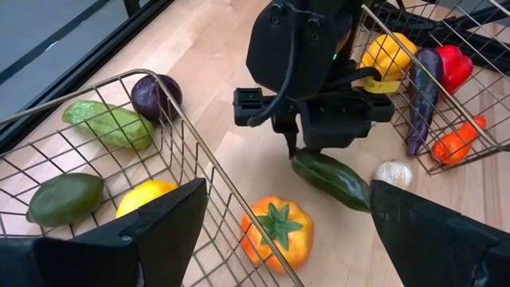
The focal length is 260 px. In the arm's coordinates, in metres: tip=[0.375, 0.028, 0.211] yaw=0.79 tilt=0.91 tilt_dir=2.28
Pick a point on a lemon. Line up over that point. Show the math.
Lemon: at (153, 188)
Spot straight below the gripper: (245, 264)
Offset right in the image ≈ -0.099 m
Offset up in the image ≈ 0.059 m
Image right, in the arm's axes = (cos(yaw), sin(yaw)) = (cos(0.79), sin(0.79)) = (0.704, 0.710)
Image up, in the arm's axes = (-sin(yaw), cos(yaw)) = (-0.710, 0.704)
Move = offset right · image right + offset up · image up = -0.099 · (0.704, 0.710) + 0.059 · (-0.710, 0.704) = (-0.112, -0.029) m
New position = tip + move = (0.375, 0.028) + (-0.112, -0.029) = (0.263, -0.001) m
Distance to move = √((-0.112)² + (-0.029)²) = 0.116 m
Lined up already (within 0.02 m)? 0.116 ≥ 0.02, so no
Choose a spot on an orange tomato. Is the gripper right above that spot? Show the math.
Orange tomato: at (288, 223)
Spot straight below the gripper: (245, 264)
Offset right in the image ≈ 0.040 m
Offset up in the image ≈ 0.033 m
Image right, in the arm's axes = (cos(yaw), sin(yaw)) = (cos(0.79), sin(0.79)) = (0.704, 0.710)
Image up, in the arm's axes = (-sin(yaw), cos(yaw)) = (-0.710, 0.704)
Move = offset right · image right + offset up · image up = 0.040 · (0.704, 0.710) + 0.033 · (-0.710, 0.704) = (0.005, 0.052) m
New position = tip + move = (0.375, 0.028) + (0.005, 0.052) = (0.380, 0.080) m
Distance to move = √(0.005² + 0.052²) = 0.052 m
Lined up (within 0.02 m)? 0.052 ≥ 0.02, so no
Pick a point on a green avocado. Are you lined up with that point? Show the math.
Green avocado: at (68, 196)
Spot straight below the gripper: (245, 264)
Offset right in the image ≈ -0.196 m
Offset up in the image ≈ 0.057 m
Image right, in the arm's axes = (cos(yaw), sin(yaw)) = (cos(0.79), sin(0.79)) = (0.704, 0.710)
Image up, in the arm's axes = (-sin(yaw), cos(yaw)) = (-0.710, 0.704)
Move = offset right · image right + offset up · image up = -0.196 · (0.704, 0.710) + 0.057 · (-0.710, 0.704) = (-0.178, -0.099) m
New position = tip + move = (0.375, 0.028) + (-0.178, -0.099) = (0.197, -0.071) m
Distance to move = √((-0.178)² + (-0.099)²) = 0.204 m
Lined up (within 0.02 m)? 0.204 ≥ 0.02, so no
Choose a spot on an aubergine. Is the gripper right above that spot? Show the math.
Aubergine: at (425, 91)
Spot straight below the gripper: (245, 264)
Offset right in the image ≈ 0.268 m
Offset up in the image ≈ 0.241 m
Image right, in the arm's axes = (cos(yaw), sin(yaw)) = (cos(0.79), sin(0.79)) = (0.704, 0.710)
Image up, in the arm's axes = (-sin(yaw), cos(yaw)) = (-0.710, 0.704)
Move = offset right · image right + offset up · image up = 0.268 · (0.704, 0.710) + 0.241 · (-0.710, 0.704) = (0.018, 0.360) m
New position = tip + move = (0.375, 0.028) + (0.018, 0.360) = (0.393, 0.388) m
Distance to move = √(0.018² + 0.360²) = 0.360 m
Lined up (within 0.02 m)? 0.360 ≥ 0.02, so no
